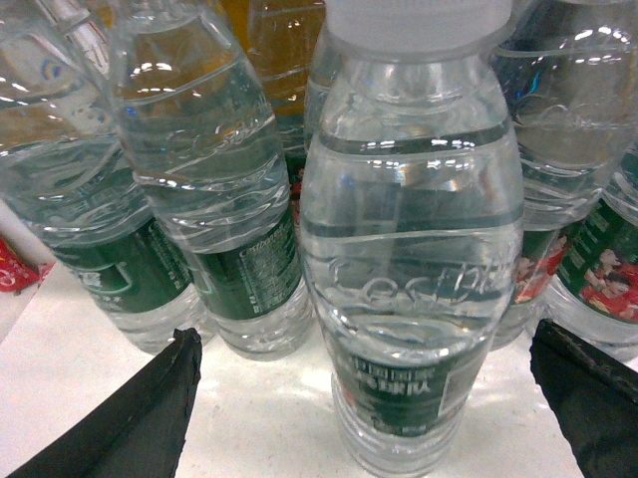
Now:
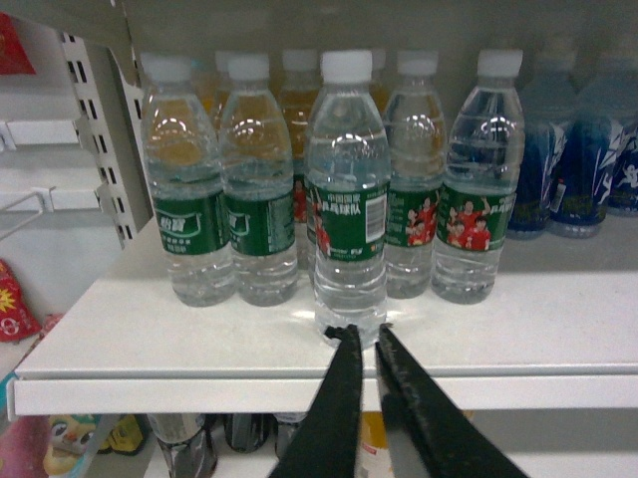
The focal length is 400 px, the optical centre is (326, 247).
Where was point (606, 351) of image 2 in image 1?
out of view
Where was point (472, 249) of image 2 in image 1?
[629, 321]
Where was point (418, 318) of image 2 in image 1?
[504, 400]
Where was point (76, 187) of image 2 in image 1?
hidden
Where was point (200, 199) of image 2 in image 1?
[116, 241]
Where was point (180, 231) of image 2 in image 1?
[99, 287]
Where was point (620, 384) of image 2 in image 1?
out of view
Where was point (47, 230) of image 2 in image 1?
hidden
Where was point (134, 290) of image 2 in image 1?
[82, 316]
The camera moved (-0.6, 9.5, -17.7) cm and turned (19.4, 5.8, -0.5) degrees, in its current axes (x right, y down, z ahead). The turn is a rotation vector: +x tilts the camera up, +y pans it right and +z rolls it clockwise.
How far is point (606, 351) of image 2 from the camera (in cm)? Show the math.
In image 1: out of view, so can't triangulate
Depth ≈ 33.1 cm
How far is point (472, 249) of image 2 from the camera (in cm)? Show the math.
In image 1: (629, 321)
Lens distortion: small
With the camera's turn undone = (629, 321) rotated by (-19.4, -5.8, 0.5) degrees = (601, 468)
Disparity in y = 468 - 249 = 219 px
Pixels from centre = 468 - 247 = 221 px
Depth = (focal length × move down - pixels from centre × move ahead) / disparity = (400 × 9.5 - 221 × (-17.7)) / 219 = (3800 - (-3911.7)) / 219 = 7711.7 / 219 = 35.2 cm
